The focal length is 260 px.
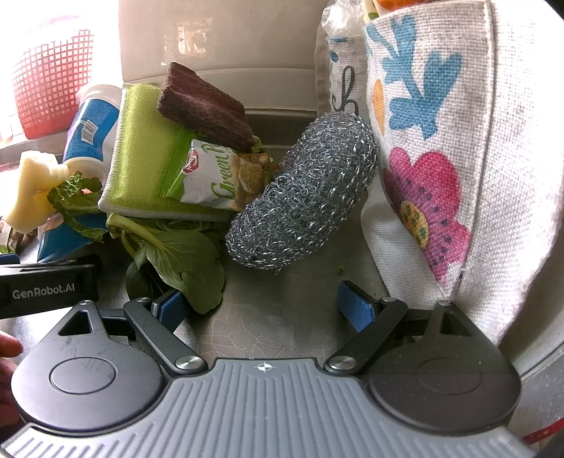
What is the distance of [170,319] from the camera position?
0.344 ft

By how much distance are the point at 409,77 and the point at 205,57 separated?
0.274 m

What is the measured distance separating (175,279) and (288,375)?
11.3 cm

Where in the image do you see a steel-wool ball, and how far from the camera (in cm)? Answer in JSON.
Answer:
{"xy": [307, 198], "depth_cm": 12.6}

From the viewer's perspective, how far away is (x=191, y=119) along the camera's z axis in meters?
0.150

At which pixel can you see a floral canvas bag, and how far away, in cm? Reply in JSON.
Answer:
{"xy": [440, 158], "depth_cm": 9.3}

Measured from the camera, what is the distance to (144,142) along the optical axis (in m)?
0.143

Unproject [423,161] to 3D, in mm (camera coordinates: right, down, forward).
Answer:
(72, -28, 103)

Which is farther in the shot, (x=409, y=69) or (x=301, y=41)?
(x=301, y=41)

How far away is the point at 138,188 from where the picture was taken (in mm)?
138

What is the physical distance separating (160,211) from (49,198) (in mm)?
102

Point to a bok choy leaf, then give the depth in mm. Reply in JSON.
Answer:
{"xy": [179, 261], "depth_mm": 157}

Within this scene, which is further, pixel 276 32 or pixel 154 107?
pixel 276 32

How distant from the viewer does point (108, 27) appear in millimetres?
296

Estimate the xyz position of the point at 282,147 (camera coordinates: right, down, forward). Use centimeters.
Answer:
(2.0, -9.3, 31.2)

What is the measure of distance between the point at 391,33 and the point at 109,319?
0.171 meters

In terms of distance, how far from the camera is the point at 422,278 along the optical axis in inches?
5.10

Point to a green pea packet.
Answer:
(219, 172)

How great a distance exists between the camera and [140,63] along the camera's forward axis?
28.5 cm

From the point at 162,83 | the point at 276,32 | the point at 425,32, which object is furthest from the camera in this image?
the point at 162,83

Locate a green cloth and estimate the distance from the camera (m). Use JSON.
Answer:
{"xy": [140, 152], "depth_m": 0.141}

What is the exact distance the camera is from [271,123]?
304 mm
